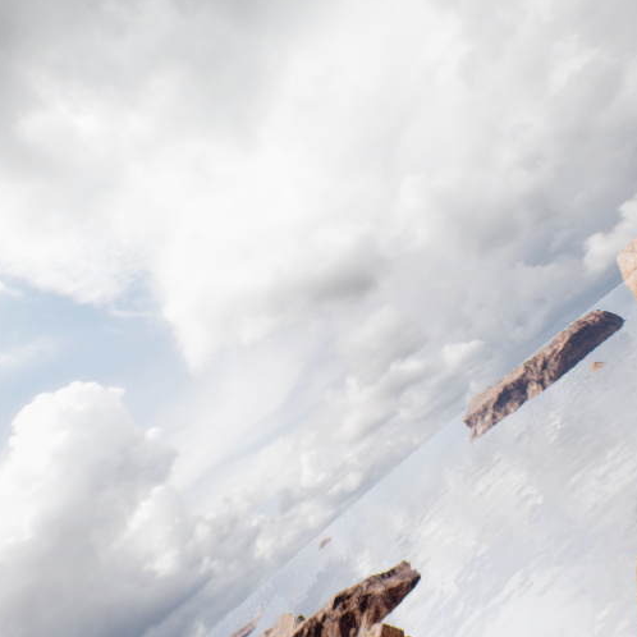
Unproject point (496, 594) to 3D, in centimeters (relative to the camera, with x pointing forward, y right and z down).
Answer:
(7056, 3031, 4559)

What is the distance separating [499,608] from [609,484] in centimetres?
2913

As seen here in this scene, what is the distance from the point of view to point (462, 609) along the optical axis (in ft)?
247

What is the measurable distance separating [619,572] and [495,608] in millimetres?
22717

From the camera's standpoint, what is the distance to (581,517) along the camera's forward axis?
70.6 metres

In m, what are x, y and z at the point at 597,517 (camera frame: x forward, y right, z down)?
(66.52, 45.70, 31.80)

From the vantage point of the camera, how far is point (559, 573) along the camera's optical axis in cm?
6180

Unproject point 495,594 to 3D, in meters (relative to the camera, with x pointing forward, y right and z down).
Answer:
(70.89, 30.23, 45.80)

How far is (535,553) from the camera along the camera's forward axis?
72294mm

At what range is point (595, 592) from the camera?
52443 millimetres

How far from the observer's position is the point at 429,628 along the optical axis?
78945 mm

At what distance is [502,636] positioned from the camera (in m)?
59.9

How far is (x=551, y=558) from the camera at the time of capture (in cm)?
6687

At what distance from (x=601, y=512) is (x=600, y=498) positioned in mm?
5010

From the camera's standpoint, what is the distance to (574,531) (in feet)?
224
